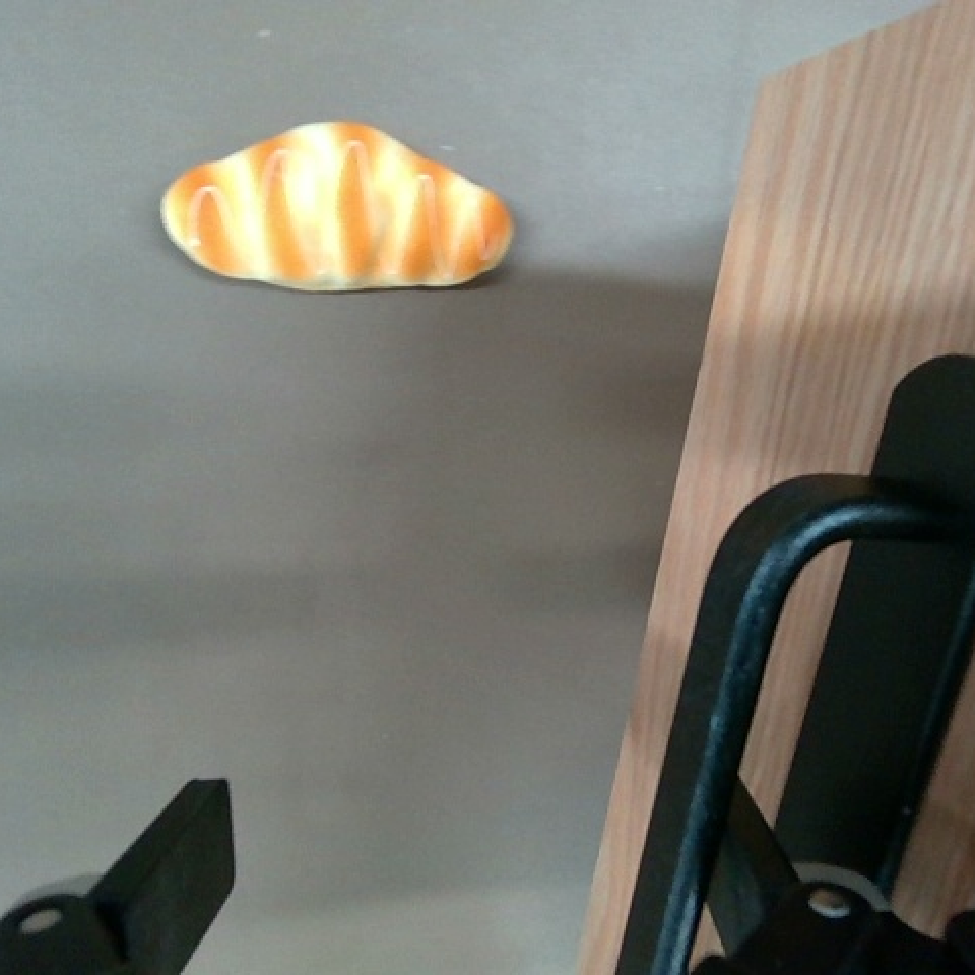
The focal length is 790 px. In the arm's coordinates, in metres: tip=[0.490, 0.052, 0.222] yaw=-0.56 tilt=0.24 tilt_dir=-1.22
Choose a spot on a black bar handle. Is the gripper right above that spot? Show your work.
Black bar handle: pixel (756, 669)
Where the gripper would land: (396, 470)
Gap right in the image ≈ 0.042 m
Gap up in the image ≈ 0.038 m (measured in the arm's xy plane; from this camera angle, the point appears below the landing spot)
Image right, in the arm's axes = (cos(yaw), sin(yaw)) = (cos(-0.56), sin(-0.56)) = (0.847, -0.531)
Image up, in the arm's axes = (-sin(yaw), cos(yaw)) = (0.531, 0.847)
Move = gap right × image right + gap up × image up = 0.042 × (0.847, -0.531) + 0.038 × (0.531, 0.847) = (0.056, 0.010) m
New position = tip + move = (0.490, 0.052) + (0.056, 0.010) = (0.546, 0.062) m
Length of the move = √(0.056² + 0.010²) = 0.057 m
Lined up (within 0.02 m)? 0.057 ≥ 0.02, so no
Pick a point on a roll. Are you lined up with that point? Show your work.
Roll: pixel (338, 206)
Where the gripper would land: (396, 470)
Gap right in the image ≈ -0.017 m
Gap up in the image ≈ 0.114 m
Image right, in the arm's axes = (cos(yaw), sin(yaw)) = (cos(-0.56), sin(-0.56)) = (0.847, -0.531)
Image up, in the arm's axes = (-sin(yaw), cos(yaw)) = (0.531, 0.847)
Move = gap right × image right + gap up × image up = -0.017 × (0.847, -0.531) + 0.114 × (0.531, 0.847) = (0.046, 0.106) m
New position = tip + move = (0.490, 0.052) + (0.046, 0.106) = (0.536, 0.158) m
Length of the move = √(0.046² + 0.106²) = 0.116 m
Lined up (within 0.02 m)? 0.116 ≥ 0.02, so no
